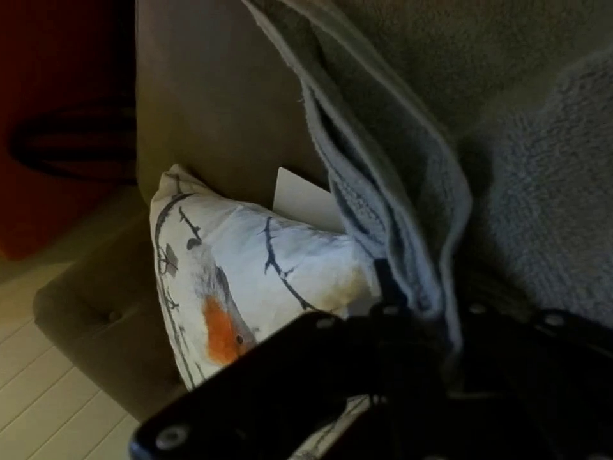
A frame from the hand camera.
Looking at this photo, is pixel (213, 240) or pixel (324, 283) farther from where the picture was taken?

Pixel (213, 240)

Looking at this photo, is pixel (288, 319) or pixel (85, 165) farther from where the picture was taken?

Pixel (85, 165)

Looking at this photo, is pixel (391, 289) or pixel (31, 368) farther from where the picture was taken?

Pixel (31, 368)

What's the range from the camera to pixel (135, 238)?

91.9cm

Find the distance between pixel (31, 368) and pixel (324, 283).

101.8cm

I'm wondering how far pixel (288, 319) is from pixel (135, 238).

58.2cm

